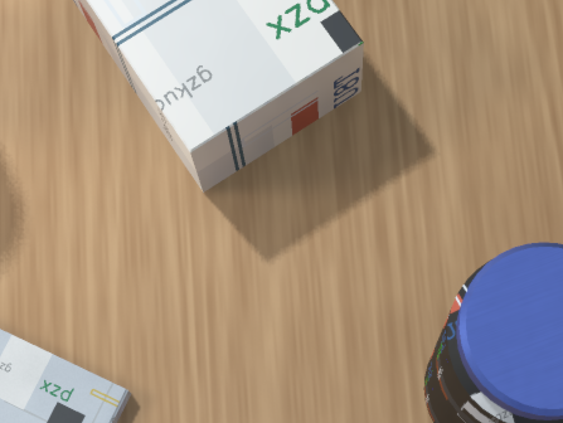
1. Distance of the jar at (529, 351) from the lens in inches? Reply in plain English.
Depth: 17.3 inches.
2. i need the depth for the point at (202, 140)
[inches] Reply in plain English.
21.9 inches from the camera.
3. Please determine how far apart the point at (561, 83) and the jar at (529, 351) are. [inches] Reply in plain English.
approx 8.5 inches
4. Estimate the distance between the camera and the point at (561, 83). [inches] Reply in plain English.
Somewhere near 24.4 inches.
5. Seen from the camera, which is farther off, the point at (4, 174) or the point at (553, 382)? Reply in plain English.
The point at (4, 174) sits farther back.
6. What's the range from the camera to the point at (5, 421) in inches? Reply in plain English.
About 22.7 inches.
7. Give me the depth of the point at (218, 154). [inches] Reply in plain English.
22.8 inches, roughly.
